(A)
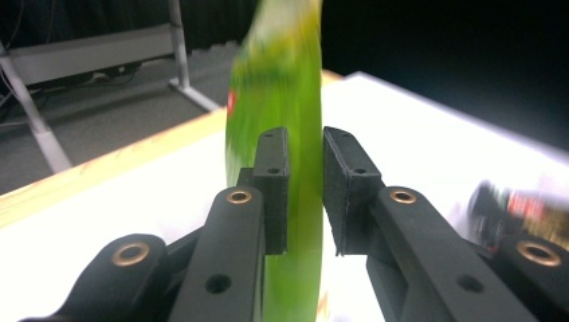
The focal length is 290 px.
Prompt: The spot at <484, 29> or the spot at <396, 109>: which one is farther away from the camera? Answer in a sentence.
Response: Seen from the camera, of the spot at <484, 29> and the spot at <396, 109> the further one is the spot at <484, 29>.

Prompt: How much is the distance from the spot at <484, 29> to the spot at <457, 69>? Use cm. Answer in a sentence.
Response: distance from the spot at <484, 29> to the spot at <457, 69> is roughly 13.7 cm

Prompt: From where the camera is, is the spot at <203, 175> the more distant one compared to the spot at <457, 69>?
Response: Nope

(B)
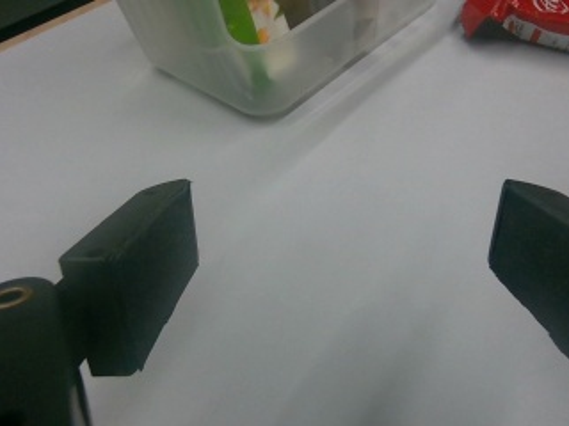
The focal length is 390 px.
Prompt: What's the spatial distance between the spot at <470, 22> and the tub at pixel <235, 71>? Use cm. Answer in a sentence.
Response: Taking depth into account, the spot at <470, 22> and the tub at pixel <235, 71> are 18.1 cm apart.

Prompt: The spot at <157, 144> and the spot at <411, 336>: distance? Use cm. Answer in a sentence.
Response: The distance from the spot at <157, 144> to the spot at <411, 336> is 17.8 cm.

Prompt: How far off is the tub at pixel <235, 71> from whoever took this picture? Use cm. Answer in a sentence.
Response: The z-distance from the camera to the tub at pixel <235, 71> is 20.8 cm.

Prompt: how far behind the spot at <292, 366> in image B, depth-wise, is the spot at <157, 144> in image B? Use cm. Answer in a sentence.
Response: The difference in camera distance, the spot at <157, 144> in image B minus the spot at <292, 366> in image B, is 9.5 cm.

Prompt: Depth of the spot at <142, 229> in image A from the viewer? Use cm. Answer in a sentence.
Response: Along the camera's viewing axis, the spot at <142, 229> in image A is 26.1 cm out.

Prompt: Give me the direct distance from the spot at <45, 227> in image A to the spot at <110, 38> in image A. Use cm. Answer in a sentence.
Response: The estimated distance from the spot at <110, 38> in image A to the spot at <45, 227> in image A is 152.9 cm.

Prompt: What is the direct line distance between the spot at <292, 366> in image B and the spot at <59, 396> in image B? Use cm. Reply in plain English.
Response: Straight-line distance, the spot at <292, 366> in image B to the spot at <59, 396> in image B: 10.3 cm.

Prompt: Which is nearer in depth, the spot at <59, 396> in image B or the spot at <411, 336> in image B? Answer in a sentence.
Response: Of the two, the spot at <59, 396> in image B and the spot at <411, 336> in image B, the one nearest the camera is the spot at <59, 396> in image B.

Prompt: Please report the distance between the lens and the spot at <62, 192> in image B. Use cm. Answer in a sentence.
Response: The spot at <62, 192> in image B lies at roughly 22.0 cm from the camera.

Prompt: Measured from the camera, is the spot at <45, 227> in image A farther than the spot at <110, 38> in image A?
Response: Nope

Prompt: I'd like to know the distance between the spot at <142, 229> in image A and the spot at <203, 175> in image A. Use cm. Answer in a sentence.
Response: The distance from the spot at <142, 229> in image A to the spot at <203, 175> in image A is 8.6 cm.

